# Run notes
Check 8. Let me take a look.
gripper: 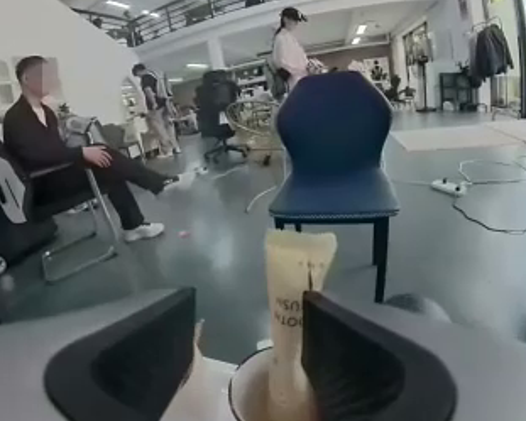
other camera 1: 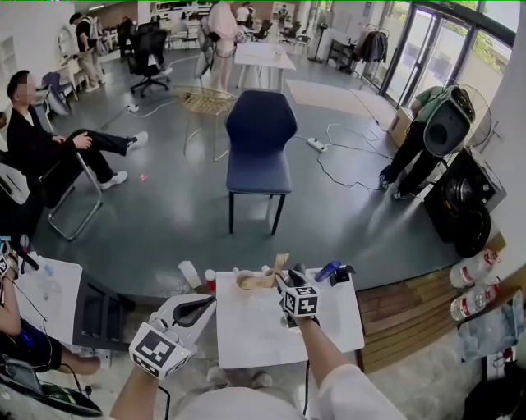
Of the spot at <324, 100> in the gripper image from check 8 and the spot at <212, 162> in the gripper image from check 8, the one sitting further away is the spot at <212, 162> in the gripper image from check 8.
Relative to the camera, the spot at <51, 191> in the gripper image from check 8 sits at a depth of 1.12 m.
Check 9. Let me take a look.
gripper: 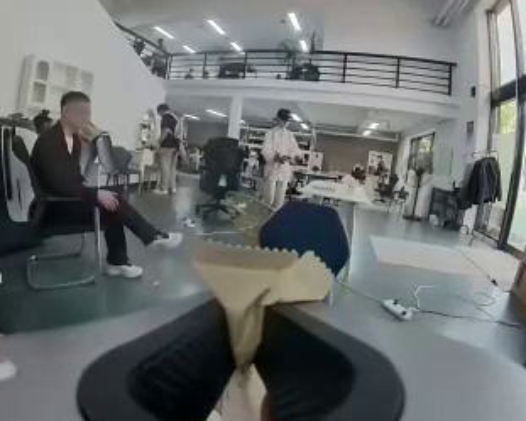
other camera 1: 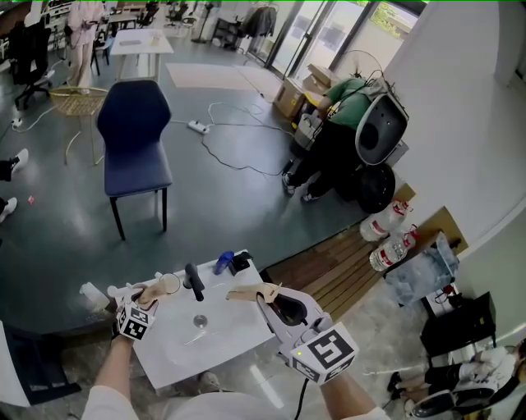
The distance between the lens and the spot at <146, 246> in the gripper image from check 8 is 1.52 m.
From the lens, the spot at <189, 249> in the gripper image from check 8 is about 1.44 m away.
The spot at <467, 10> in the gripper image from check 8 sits 2.91 m from the camera.
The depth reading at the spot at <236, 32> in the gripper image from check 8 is 4.95 m.
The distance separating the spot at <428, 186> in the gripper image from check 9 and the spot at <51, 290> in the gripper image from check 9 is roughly 6.47 m.
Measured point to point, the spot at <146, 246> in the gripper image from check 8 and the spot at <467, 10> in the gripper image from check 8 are 5.85 m apart.
